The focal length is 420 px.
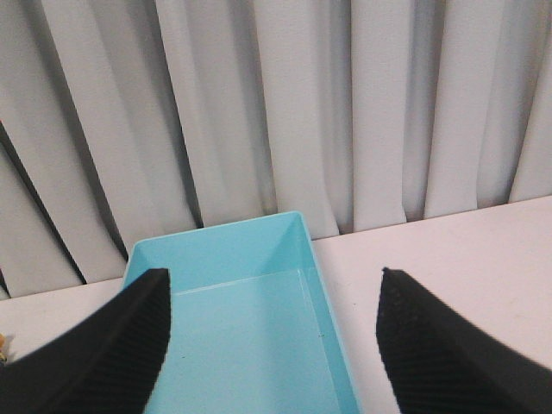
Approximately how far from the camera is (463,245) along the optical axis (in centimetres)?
64.3

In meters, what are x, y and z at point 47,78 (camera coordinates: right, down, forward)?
(-0.276, -0.145, 0.525)

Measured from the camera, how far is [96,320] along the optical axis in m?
0.08

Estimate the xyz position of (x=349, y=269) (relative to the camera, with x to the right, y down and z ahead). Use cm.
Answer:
(11.2, 10.7, 62.3)

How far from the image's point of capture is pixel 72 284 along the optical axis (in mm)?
693

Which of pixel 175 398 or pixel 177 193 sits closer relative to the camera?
pixel 175 398

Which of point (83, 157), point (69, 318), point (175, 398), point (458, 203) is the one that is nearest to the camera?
point (175, 398)

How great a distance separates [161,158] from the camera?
1.924 ft

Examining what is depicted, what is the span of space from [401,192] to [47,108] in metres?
0.52

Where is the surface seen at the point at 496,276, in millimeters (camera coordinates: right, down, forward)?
(305, 109, 585)

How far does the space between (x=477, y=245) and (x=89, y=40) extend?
59.1 centimetres

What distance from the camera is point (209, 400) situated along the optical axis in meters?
0.48

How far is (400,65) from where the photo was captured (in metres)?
0.55

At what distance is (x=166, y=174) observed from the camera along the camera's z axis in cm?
60.1

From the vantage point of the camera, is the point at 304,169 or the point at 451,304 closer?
the point at 451,304

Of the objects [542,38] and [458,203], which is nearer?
[542,38]

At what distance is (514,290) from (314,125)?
34.2 centimetres

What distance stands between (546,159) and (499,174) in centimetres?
7.3

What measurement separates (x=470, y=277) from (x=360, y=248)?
0.513 feet

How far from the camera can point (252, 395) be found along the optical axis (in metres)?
0.48

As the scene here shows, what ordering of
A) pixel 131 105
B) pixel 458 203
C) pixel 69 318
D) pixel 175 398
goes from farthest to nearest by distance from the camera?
pixel 458 203 > pixel 69 318 > pixel 131 105 > pixel 175 398

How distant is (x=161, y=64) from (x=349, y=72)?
0.24 m

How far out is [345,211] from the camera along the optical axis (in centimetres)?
69.8
